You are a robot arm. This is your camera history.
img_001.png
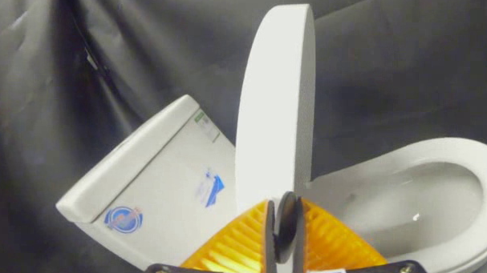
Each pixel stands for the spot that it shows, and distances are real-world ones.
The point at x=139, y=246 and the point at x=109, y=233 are 4cm apart.
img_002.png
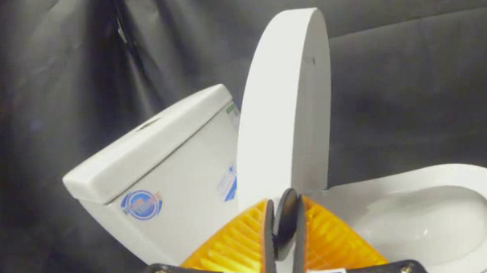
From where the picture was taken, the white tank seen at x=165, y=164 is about 32cm away.
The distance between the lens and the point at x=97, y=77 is 55cm.
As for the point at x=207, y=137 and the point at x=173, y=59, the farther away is the point at x=173, y=59.
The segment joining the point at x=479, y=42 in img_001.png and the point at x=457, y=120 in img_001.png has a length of 27cm.
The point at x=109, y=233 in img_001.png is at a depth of 27cm.
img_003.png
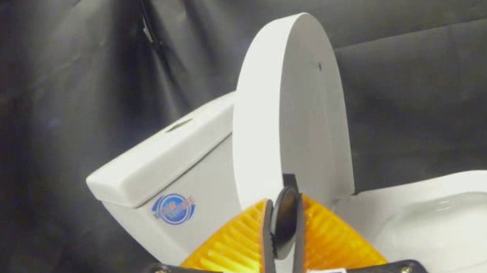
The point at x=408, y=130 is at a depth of 60cm.
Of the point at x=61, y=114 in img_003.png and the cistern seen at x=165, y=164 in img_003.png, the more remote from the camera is the point at x=61, y=114 in img_003.png.
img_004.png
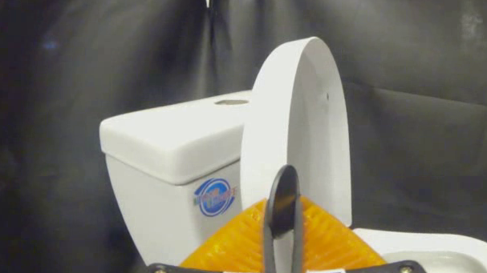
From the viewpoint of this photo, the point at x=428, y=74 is 51cm away.
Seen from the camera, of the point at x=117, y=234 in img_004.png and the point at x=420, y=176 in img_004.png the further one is the point at x=420, y=176 in img_004.png.
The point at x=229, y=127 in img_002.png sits 47cm from the camera.
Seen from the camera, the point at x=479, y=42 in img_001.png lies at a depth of 41cm.
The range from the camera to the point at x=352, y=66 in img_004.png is 61cm.
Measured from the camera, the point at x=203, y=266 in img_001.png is 9cm away.
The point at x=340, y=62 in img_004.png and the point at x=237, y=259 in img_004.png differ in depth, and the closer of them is the point at x=237, y=259 in img_004.png.
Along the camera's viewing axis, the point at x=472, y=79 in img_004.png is 45cm out.
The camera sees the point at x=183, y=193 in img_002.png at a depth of 34cm.
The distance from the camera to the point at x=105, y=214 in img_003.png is 50cm.
